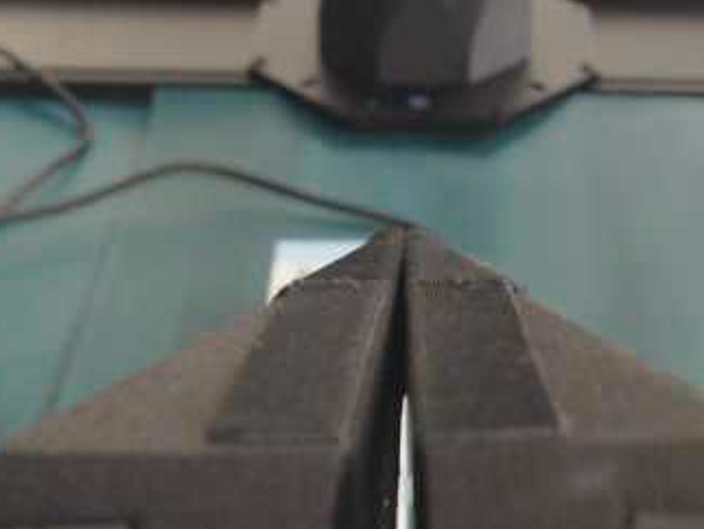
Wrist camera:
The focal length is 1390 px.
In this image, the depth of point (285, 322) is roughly 0.12 m.
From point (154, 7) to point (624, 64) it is 0.31 m.
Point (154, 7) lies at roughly 0.91 m from the camera.
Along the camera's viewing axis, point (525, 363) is 0.10 m out.
